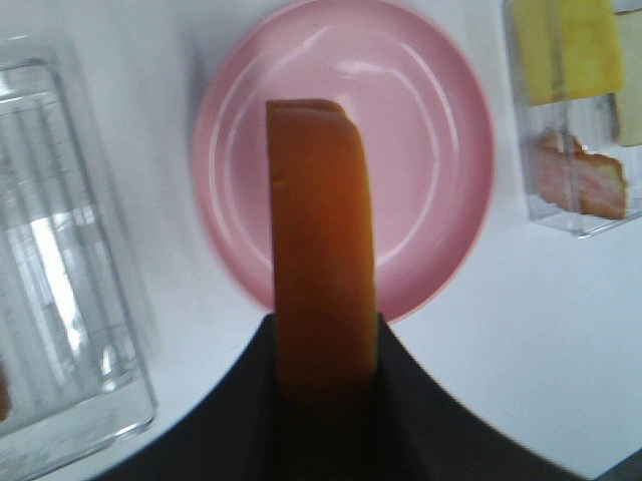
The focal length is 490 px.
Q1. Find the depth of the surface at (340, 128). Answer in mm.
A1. About 91 mm.

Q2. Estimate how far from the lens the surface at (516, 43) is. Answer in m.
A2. Depth: 0.373 m.

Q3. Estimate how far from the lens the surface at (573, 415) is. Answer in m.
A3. It's roughly 0.442 m from the lens.

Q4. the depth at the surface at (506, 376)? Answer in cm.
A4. Its depth is about 41.0 cm.

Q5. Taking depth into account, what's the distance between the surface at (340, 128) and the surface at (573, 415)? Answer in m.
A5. Approximately 0.457 m.

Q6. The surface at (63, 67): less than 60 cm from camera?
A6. yes

